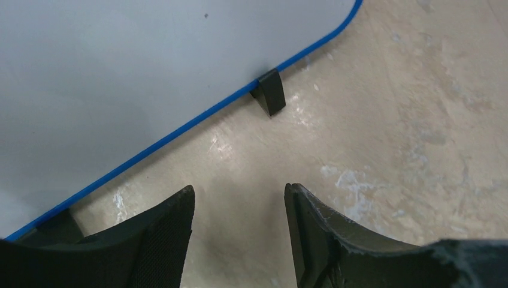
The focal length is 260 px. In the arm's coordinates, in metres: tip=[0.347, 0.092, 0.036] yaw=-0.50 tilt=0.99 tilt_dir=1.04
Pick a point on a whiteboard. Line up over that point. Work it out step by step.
Whiteboard: at (120, 69)
Spot straight below the gripper: (243, 188)
Offset right in the picture ≈ -0.049 m
Offset up in the picture ≈ 0.047 m
Picture right, in the arm's axes = (cos(yaw), sin(yaw)) = (cos(-0.50), sin(-0.50)) = (0.878, -0.479)
Picture up, in the arm's axes = (-sin(yaw), cos(yaw)) = (0.479, 0.878)
Move = offset right · picture right + offset up · picture up = -0.049 · (0.878, -0.479) + 0.047 · (0.479, 0.878) = (-0.021, 0.065) m
New position = tip + move = (0.347, 0.092) + (-0.021, 0.065) = (0.326, 0.157) m
Length of the move = √((-0.021)² + 0.065²) = 0.068 m
Lined up to begin with (within 0.02 m)? 0.068 ≥ 0.02, so no
